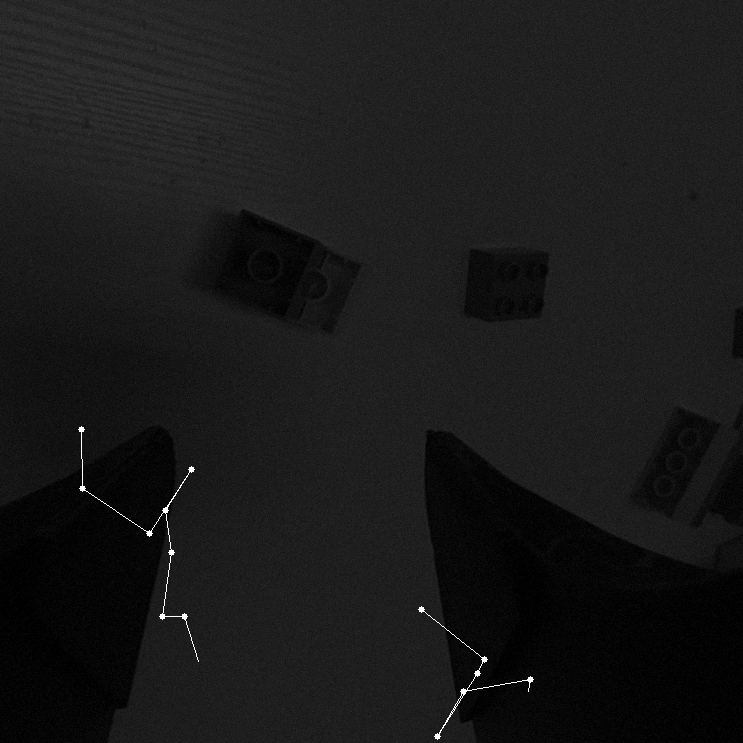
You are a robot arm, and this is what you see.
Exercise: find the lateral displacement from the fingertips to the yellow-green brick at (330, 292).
The sideways correction needed to align the end effector with the yellow-green brick at (330, 292) is 0.8 centimeters right.
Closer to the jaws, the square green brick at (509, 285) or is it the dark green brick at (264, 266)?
Of the dark green brick at (264, 266) and the square green brick at (509, 285), the fingertips are closer to the dark green brick.
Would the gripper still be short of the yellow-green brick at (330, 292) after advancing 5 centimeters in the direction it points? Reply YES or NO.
YES
